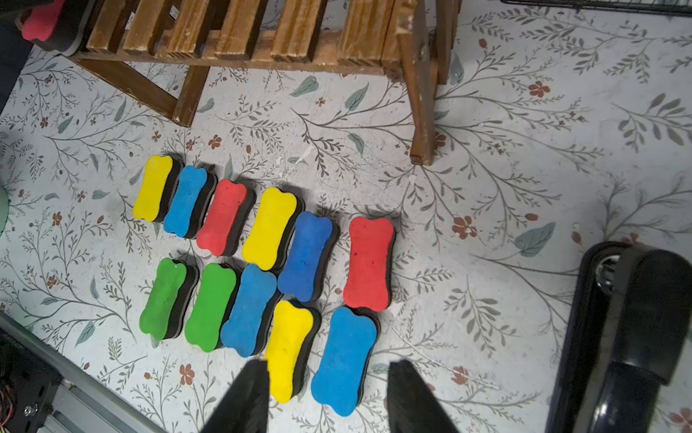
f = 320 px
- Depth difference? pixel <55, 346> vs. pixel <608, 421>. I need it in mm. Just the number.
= 186
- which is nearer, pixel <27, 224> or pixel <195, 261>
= pixel <195, 261>
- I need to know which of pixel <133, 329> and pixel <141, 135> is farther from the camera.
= pixel <141, 135>
